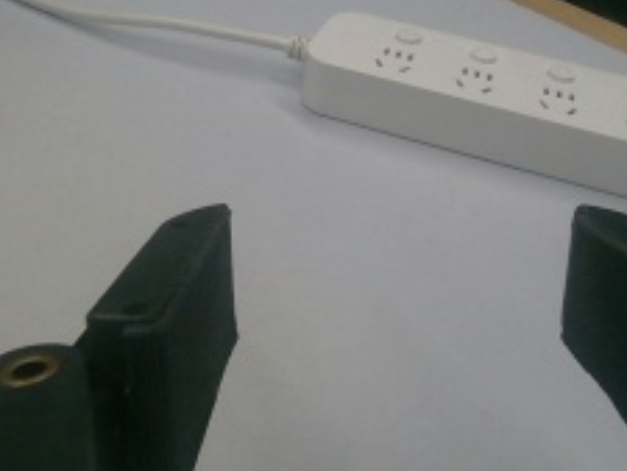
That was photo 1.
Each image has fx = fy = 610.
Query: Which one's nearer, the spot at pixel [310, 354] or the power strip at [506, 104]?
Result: Comparing the spot at pixel [310, 354] and the power strip at [506, 104], the smaller distance from the camera belongs to the spot at pixel [310, 354].
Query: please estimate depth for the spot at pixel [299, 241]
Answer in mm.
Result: Measured from the camera, the spot at pixel [299, 241] is 250 mm away.
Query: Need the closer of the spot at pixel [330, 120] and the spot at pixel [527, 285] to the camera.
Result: Of the spot at pixel [330, 120] and the spot at pixel [527, 285], nearest the camera position is the spot at pixel [527, 285].
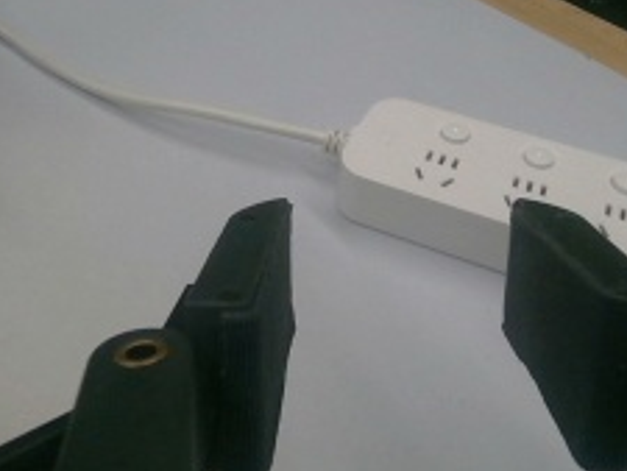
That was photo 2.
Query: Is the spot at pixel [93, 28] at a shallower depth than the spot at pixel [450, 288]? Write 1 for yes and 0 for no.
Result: 0
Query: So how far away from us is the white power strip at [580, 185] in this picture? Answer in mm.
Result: The white power strip at [580, 185] is at a depth of 274 mm.
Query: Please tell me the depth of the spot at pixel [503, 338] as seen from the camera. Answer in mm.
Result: Relative to the camera, the spot at pixel [503, 338] sits at a depth of 255 mm.
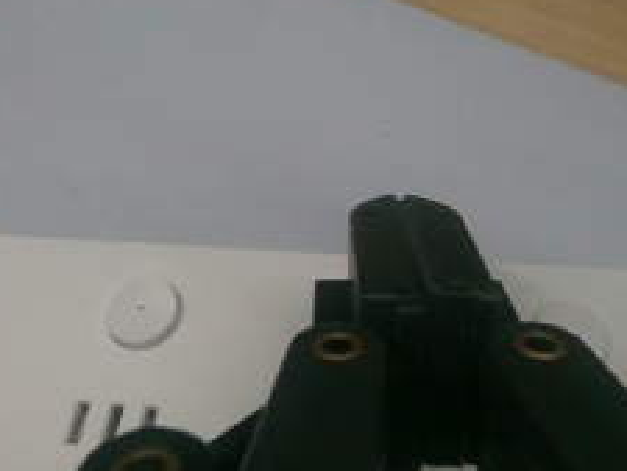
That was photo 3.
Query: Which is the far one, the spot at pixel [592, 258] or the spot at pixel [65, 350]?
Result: Of the pair the spot at pixel [592, 258] and the spot at pixel [65, 350], the one farther out is the spot at pixel [592, 258].
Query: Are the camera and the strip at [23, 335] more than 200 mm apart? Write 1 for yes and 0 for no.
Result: 0
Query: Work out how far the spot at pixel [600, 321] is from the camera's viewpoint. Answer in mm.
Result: From the viewpoint of this photo, the spot at pixel [600, 321] is 118 mm away.
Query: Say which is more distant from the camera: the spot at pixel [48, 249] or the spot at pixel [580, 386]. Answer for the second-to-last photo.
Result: Between the spot at pixel [48, 249] and the spot at pixel [580, 386], the more distant from the lens is the spot at pixel [48, 249].
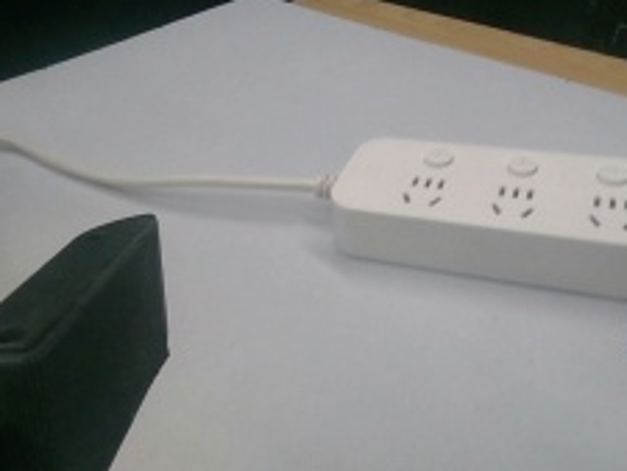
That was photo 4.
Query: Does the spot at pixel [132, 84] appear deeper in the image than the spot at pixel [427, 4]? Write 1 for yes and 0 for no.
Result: 0
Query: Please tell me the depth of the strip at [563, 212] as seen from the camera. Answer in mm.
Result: The camera's distance to the strip at [563, 212] comes out to 260 mm.
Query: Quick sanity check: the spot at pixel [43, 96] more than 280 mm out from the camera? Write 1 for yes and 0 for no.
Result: 1
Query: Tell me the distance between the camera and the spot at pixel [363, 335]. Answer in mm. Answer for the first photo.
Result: From the lens, the spot at pixel [363, 335] is about 218 mm away.
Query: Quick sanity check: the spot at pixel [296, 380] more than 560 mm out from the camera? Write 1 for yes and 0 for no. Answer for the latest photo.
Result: 0
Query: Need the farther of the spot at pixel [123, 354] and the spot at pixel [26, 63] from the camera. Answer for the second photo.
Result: In terms of distance to the camera, between the spot at pixel [123, 354] and the spot at pixel [26, 63] the larger belongs to the spot at pixel [26, 63].
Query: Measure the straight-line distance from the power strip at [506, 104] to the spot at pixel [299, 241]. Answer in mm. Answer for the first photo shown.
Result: The power strip at [506, 104] and the spot at pixel [299, 241] sit about 121 mm from each other.
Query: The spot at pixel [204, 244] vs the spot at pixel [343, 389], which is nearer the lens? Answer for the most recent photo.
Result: Checking the spot at pixel [204, 244] against the spot at pixel [343, 389], the one with less depth is the spot at pixel [343, 389].
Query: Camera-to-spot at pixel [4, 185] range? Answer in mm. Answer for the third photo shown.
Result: Looking through the camera, the spot at pixel [4, 185] is about 186 mm away.
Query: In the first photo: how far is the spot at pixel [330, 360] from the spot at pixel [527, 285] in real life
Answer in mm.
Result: The distance of the spot at pixel [527, 285] from the spot at pixel [330, 360] is about 90 mm.
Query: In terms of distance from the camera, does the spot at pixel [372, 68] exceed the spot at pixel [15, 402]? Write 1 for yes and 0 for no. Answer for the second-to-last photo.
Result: 1
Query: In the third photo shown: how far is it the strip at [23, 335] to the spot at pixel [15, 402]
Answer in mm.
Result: The straight-line distance between the strip at [23, 335] and the spot at pixel [15, 402] is 14 mm.
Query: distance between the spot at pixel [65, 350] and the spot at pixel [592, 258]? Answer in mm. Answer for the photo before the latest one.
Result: The spot at pixel [592, 258] lies at a distance from the spot at pixel [65, 350] of about 133 mm.
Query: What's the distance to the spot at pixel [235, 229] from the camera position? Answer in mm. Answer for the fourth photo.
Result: The estimated depth of the spot at pixel [235, 229] from the camera is 334 mm.
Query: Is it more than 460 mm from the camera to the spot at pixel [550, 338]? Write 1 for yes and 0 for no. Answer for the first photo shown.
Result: 0
